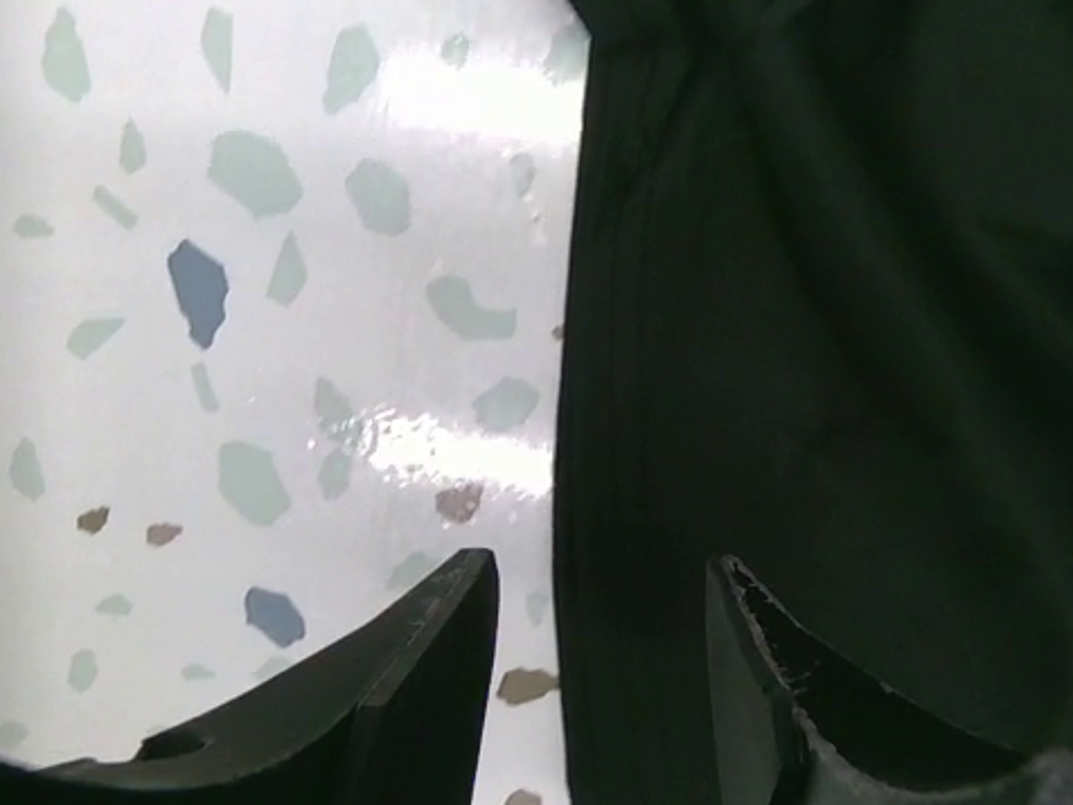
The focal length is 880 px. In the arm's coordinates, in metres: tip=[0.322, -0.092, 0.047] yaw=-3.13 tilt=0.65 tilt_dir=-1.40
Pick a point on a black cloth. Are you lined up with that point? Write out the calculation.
Black cloth: at (961, 273)
Going straight down, the gripper lands at: (626, 510)
Gap right in the image: about 0.064 m
Gap up in the image: about 0.049 m
Image right, in the arm's axes = (cos(yaw), sin(yaw)) = (cos(-3.13), sin(-3.13)) = (-1.000, -0.012)
Image up, in the arm's axes = (-sin(yaw), cos(yaw)) = (0.012, -1.000)
Move = gap right * image right + gap up * image up = 0.064 * (-1.000, -0.012) + 0.049 * (0.012, -1.000) = (-0.063, -0.050) m
New position = tip + move = (0.322, -0.092) + (-0.063, -0.050) = (0.259, -0.142) m
Distance to move = sqrt((-0.063)^2 + (-0.050)^2) = 0.080 m
Lined up (within 0.02 m)? 0.080 >= 0.02, so no
